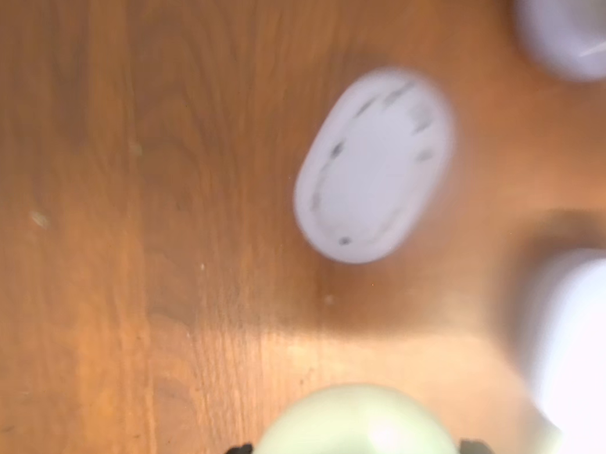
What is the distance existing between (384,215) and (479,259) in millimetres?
50

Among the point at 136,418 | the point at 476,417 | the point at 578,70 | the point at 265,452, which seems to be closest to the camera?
the point at 265,452

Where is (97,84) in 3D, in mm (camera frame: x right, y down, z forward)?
(-71, -47, 150)

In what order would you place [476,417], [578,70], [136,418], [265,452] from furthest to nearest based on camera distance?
[136,418] > [476,417] > [578,70] > [265,452]

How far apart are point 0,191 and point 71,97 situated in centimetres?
4.3

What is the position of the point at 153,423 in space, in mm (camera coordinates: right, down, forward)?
(-60, 76, 170)

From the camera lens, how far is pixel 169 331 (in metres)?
0.162

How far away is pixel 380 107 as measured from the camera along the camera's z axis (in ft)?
0.357

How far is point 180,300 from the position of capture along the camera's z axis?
0.159 meters

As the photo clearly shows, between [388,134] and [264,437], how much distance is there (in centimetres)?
7.9

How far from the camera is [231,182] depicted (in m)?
0.148

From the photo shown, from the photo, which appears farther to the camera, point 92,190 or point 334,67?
point 92,190

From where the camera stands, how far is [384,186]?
11.2 centimetres

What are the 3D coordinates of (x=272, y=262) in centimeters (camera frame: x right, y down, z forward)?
(-1.1, 1.3, 15.1)

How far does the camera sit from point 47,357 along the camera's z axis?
0.171m

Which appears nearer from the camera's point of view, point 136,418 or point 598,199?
point 598,199

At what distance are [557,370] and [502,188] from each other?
0.198ft

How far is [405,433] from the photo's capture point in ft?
0.242

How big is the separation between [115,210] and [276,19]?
8.7cm

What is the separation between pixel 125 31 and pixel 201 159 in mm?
47

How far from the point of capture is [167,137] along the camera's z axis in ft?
0.490

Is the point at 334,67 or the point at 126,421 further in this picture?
the point at 126,421

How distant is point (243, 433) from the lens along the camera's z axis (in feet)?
0.539
